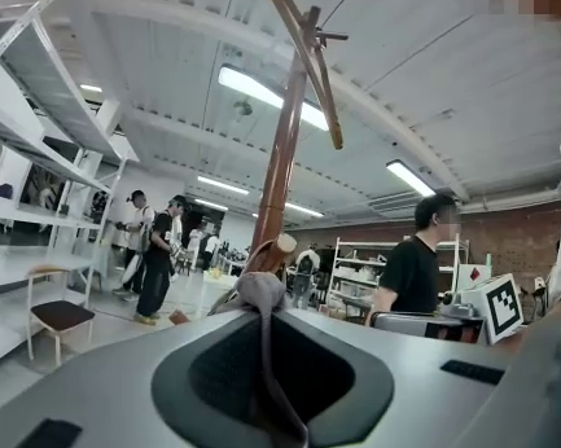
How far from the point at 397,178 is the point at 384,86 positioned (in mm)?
2081

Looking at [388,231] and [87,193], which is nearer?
[87,193]

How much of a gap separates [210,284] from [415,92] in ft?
9.666

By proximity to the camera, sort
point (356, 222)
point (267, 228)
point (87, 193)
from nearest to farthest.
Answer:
point (267, 228) → point (87, 193) → point (356, 222)

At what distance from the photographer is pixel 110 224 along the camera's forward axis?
4.141 metres

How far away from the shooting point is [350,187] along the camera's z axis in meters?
4.126

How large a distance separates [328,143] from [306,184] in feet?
5.482

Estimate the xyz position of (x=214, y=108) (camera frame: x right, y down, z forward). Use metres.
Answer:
(-0.906, -1.613, 2.341)

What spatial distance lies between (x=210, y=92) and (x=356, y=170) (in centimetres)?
269.6

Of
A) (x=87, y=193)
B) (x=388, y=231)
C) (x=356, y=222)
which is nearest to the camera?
(x=87, y=193)

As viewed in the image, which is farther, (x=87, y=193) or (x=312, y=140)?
(x=312, y=140)

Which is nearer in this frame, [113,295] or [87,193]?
[87,193]

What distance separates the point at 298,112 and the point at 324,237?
6141 mm

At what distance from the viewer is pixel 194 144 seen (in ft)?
11.071

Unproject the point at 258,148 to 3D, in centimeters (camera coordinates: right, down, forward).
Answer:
(-38.0, -134.1, 326.6)

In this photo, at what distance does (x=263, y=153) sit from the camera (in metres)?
3.359

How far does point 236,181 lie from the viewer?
4.673 meters

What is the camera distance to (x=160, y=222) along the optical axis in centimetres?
205.0

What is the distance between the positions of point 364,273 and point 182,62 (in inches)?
197.99

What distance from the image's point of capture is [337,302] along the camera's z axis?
4.716 metres

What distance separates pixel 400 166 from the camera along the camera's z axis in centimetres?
221.2

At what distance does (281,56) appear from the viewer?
1.291m

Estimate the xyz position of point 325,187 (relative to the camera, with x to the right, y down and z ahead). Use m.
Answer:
(1.026, -0.822, 4.296)
